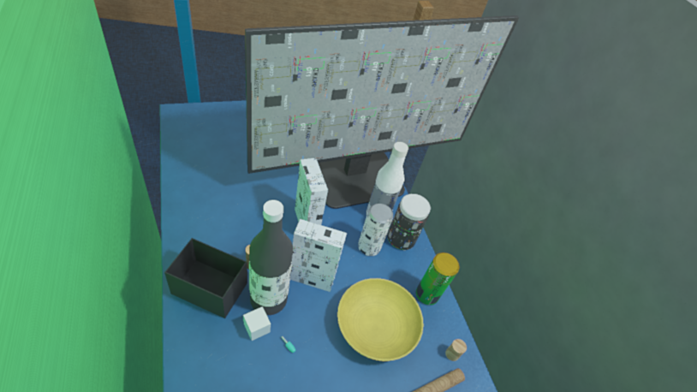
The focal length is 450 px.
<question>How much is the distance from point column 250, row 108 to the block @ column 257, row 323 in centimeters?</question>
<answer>41.3 cm</answer>
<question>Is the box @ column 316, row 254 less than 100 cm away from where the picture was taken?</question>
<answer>Yes</answer>
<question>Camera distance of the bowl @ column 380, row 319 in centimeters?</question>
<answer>92.1 cm</answer>
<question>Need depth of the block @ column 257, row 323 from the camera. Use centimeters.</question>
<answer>83.8 cm</answer>
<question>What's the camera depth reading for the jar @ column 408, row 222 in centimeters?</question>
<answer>96.1 cm</answer>
